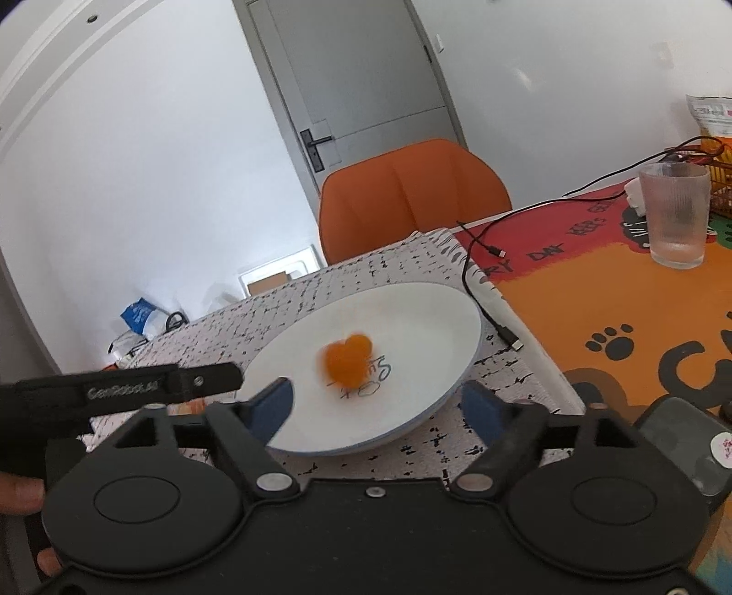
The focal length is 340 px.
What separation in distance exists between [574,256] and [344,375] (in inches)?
11.72

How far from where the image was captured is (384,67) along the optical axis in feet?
4.772

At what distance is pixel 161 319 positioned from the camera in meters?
1.785

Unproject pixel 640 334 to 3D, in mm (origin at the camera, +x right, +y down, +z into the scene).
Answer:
(208, 26, 209)

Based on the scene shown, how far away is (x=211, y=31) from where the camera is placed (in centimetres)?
126.0

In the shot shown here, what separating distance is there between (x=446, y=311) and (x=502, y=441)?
217mm

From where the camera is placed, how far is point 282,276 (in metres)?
1.821

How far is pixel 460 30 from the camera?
103.6 cm

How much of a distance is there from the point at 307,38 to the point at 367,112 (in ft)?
1.788

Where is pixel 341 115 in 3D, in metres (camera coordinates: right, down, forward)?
(-0.176, -0.943, 1.544)

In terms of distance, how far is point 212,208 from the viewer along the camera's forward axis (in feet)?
5.533

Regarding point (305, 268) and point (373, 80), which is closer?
point (373, 80)

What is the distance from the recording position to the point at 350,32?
4.453 feet

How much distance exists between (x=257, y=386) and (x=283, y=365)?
0.040 metres

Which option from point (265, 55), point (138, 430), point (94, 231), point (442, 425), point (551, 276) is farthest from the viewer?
point (94, 231)

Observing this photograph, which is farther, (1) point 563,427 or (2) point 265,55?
(2) point 265,55

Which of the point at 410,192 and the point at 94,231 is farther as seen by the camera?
the point at 94,231

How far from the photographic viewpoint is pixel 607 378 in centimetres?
19.2

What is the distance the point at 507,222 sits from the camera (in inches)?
20.58

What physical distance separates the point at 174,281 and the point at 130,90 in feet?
4.111

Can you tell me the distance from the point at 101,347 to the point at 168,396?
8.845 feet

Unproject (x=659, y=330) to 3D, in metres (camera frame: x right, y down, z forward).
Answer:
(0.226, 0.023, 0.201)

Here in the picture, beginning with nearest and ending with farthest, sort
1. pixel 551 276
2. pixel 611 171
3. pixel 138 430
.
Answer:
pixel 138 430
pixel 551 276
pixel 611 171
